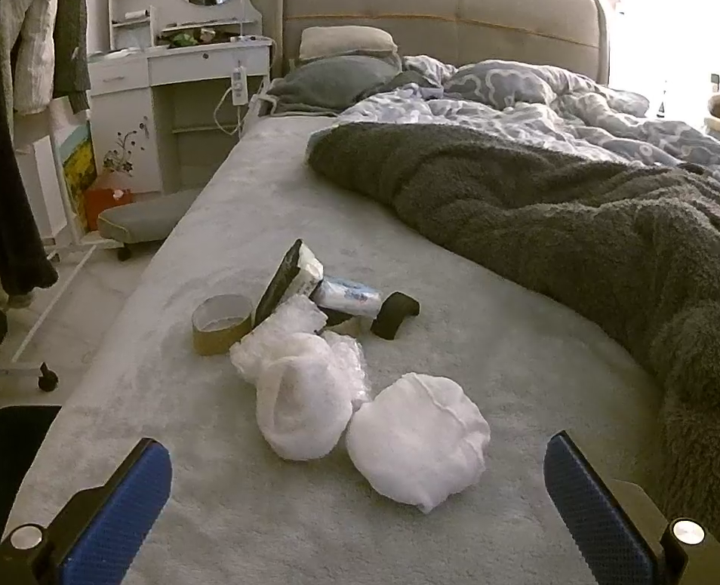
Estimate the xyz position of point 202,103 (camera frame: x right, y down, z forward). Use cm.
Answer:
(-66.6, -80.7, 177.6)

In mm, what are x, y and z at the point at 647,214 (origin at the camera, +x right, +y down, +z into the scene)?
(232, -64, 320)

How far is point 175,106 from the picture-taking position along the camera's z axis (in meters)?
1.768

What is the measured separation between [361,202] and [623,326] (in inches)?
14.94

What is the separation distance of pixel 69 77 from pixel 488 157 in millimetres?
1106

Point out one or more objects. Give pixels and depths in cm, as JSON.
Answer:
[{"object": "little white tube", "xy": [349, 294], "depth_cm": 33.8}, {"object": "white crumpled wad", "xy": [418, 447], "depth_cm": 21.8}, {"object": "bed", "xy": [221, 557], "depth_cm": 18.9}, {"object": "big shaggy grey blanket", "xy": [697, 278], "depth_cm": 22.0}]

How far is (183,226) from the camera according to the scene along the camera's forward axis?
56.9 centimetres

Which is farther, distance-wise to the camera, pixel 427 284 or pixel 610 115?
pixel 610 115

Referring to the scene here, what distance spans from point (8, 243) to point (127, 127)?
45.43 inches

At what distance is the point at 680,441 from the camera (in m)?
0.173

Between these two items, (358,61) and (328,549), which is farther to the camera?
(358,61)

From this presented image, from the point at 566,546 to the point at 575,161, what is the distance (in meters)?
0.462

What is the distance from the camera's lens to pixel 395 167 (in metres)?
0.537

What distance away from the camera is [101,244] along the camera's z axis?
1396 mm

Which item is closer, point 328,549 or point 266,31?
point 328,549

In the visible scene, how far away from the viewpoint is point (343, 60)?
1355 mm

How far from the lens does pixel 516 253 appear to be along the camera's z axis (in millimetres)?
414

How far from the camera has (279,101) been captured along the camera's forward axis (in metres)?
1.285
